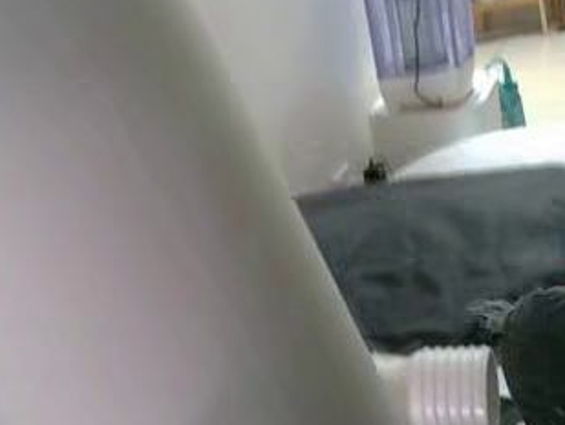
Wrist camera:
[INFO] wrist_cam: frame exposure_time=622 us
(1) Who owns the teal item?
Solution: Can't tell from the photo.
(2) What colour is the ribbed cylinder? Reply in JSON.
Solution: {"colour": "white"}
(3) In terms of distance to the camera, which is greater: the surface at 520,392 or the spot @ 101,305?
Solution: surface at 520,392
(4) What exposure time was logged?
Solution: 622 us
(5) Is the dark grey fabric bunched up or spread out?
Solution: The dark grey fabric is spread out, with some wrinkles.
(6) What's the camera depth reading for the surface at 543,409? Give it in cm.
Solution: 8.9
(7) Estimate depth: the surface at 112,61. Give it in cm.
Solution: 6.1
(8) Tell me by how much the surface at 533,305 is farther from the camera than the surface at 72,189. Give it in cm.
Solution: 3.5
